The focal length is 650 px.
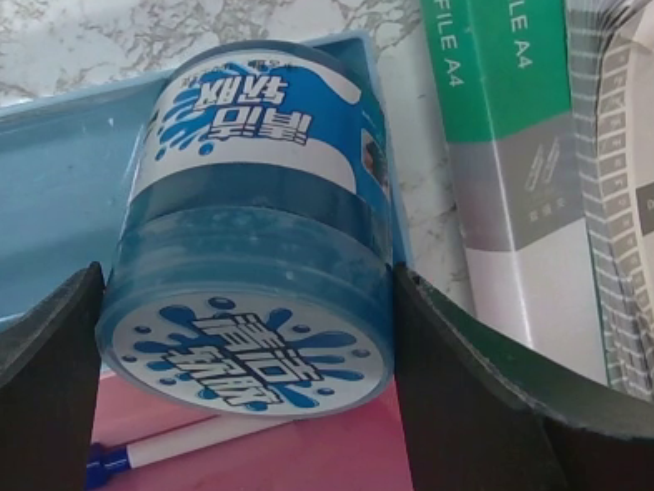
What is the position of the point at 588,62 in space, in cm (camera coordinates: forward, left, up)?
(22.4, -8.7, 6.2)

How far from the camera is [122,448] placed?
25.4 centimetres

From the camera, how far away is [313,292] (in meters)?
0.119

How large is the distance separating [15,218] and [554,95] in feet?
0.646

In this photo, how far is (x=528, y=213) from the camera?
0.799 feet

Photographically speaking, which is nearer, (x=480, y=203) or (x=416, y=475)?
(x=416, y=475)

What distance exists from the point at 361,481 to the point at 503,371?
0.151 metres

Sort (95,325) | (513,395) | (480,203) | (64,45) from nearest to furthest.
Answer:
(513,395) → (95,325) → (64,45) → (480,203)

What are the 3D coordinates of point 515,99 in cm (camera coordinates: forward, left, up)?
(22.9, -6.4, 5.1)

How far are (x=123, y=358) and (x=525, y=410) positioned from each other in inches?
3.36

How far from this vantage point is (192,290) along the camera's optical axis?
116 mm

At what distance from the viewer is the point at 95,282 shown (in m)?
0.132

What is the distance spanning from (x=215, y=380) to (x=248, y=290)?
0.112ft

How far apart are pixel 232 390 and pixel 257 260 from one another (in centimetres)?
4.0

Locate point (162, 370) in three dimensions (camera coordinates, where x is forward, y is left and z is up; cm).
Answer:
(13.7, 3.5, -2.6)

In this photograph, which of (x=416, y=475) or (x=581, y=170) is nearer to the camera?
(x=416, y=475)

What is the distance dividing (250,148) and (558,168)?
0.485 ft

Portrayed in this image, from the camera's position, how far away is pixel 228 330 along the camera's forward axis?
0.410 feet

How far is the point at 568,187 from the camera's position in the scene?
249 millimetres

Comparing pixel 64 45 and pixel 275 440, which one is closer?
pixel 64 45

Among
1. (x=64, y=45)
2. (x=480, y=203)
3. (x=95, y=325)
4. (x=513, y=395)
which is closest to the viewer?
(x=513, y=395)

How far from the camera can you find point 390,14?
25.2 cm

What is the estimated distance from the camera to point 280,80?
0.499ft
